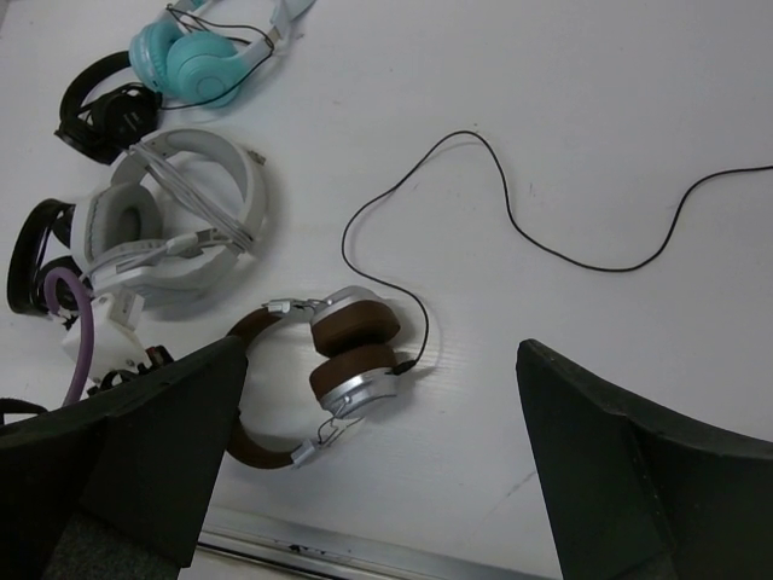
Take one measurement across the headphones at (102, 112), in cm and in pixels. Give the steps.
Actual size ≈ 11.3 cm
Endpoints: (65, 141), (139, 85)
Size in the image = √((139 - 65)² + (141 - 85)²) = 93 px
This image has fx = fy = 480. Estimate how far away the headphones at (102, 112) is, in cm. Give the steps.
Depth = focal length · actual size / size in the image = 480 · 11.3 / 93 = 58.3 cm
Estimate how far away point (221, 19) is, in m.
0.629
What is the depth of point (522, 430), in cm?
40.9
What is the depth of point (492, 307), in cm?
44.1
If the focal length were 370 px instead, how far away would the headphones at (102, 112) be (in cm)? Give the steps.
Depth = focal length · actual size / size in the image = 370 · 11.3 / 93 = 45.0 cm
